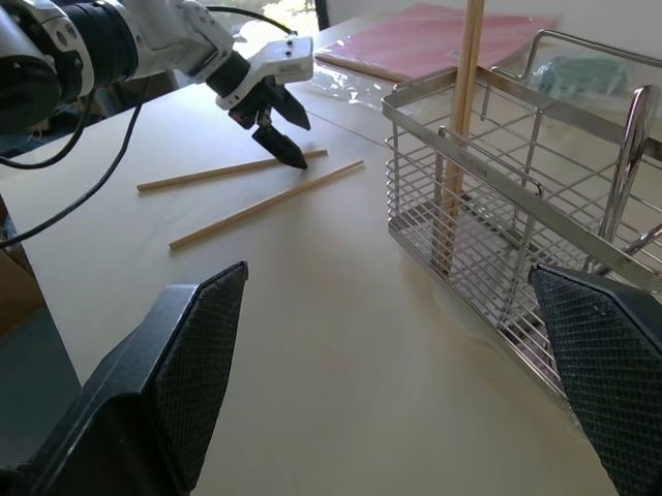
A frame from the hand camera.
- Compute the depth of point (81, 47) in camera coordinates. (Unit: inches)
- 11.4 inches.
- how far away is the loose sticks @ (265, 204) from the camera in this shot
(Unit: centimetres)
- 43.7 centimetres.
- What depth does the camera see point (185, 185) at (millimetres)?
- 488 millimetres.
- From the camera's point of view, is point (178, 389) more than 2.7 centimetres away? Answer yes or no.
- Yes.
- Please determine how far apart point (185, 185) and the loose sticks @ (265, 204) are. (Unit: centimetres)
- 11.9 centimetres.
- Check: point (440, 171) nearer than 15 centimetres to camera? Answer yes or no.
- No.
